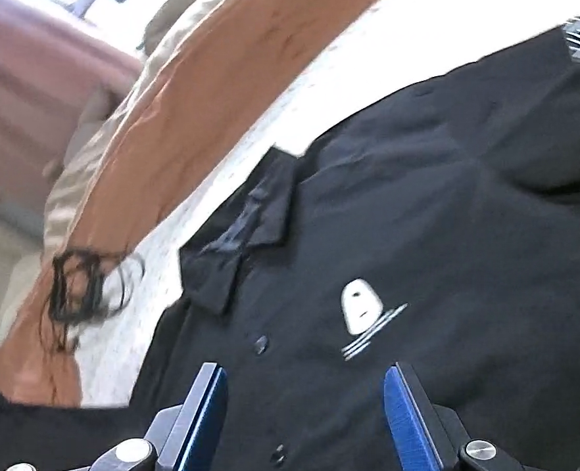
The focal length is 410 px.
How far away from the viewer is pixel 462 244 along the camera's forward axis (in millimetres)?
204

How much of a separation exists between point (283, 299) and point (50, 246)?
808 mm

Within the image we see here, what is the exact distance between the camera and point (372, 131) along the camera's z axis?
0.34 meters

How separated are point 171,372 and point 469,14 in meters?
0.48

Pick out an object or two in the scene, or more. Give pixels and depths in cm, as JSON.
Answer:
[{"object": "collar", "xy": [245, 239], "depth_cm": 41.2}, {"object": "black button-up shirt", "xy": [528, 344], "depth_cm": 14.9}]

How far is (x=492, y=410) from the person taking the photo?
0.15 meters

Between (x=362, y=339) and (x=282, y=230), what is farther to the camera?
(x=282, y=230)

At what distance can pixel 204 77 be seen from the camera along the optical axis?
24.92 inches

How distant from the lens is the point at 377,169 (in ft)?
1.00

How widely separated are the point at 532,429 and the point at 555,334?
0.04 meters

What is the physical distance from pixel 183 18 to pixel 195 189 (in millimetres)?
358

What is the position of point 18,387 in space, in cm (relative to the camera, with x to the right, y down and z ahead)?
(-61.5, 32.4, 71.6)

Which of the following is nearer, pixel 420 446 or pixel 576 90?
pixel 420 446

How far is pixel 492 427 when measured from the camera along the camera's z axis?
143mm

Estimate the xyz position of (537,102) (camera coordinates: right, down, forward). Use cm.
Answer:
(14.2, -8.1, 19.5)

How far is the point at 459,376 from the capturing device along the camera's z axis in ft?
0.56

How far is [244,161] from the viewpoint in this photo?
55.1 cm

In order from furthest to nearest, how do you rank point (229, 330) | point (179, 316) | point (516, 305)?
1. point (179, 316)
2. point (229, 330)
3. point (516, 305)
